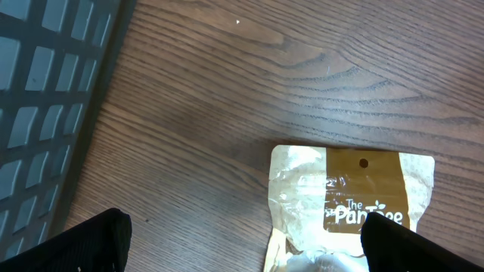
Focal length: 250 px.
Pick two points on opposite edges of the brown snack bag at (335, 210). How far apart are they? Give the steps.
Physical size ~ 12.9 cm
Opposite edges: (270, 207), (420, 216)
Apparent size = sqrt((420 - 270)**2 + (216 - 207)**2) = 150 px
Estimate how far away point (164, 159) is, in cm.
24.4
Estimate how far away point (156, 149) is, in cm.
24.4
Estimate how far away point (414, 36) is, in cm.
21.2
